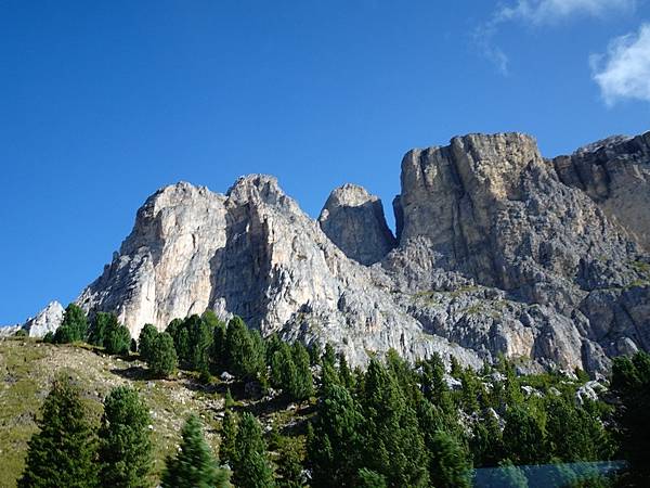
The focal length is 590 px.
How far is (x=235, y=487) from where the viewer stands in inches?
2226

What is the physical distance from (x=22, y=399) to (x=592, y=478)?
62.3 m

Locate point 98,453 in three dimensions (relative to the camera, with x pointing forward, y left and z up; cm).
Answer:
(4919, 1892, -1748)

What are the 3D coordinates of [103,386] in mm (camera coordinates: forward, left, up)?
(79688, 29928, -19244)

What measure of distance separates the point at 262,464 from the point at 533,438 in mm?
41445

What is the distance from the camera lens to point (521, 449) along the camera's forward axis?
78.1 meters

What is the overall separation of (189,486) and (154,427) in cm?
3790

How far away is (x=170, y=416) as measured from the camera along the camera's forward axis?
77.6 metres

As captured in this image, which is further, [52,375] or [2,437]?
[52,375]

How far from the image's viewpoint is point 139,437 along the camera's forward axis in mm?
50094

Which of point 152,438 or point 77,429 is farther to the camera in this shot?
point 152,438

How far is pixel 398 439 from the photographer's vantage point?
5994cm

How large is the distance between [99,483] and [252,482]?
14.8 meters

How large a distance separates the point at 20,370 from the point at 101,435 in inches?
1456

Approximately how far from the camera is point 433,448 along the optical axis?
60.1 m

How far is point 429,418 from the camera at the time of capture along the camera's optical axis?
262ft

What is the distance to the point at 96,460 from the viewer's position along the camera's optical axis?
4850 centimetres

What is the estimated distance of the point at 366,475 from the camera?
51094 mm

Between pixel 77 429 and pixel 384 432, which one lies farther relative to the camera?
pixel 384 432

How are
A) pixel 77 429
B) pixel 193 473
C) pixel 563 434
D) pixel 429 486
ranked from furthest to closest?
1. pixel 563 434
2. pixel 429 486
3. pixel 77 429
4. pixel 193 473

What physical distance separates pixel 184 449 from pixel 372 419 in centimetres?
3167

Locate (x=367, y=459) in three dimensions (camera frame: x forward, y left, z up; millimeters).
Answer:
(59406, -4309, -21656)

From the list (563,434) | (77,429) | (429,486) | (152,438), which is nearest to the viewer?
(77,429)
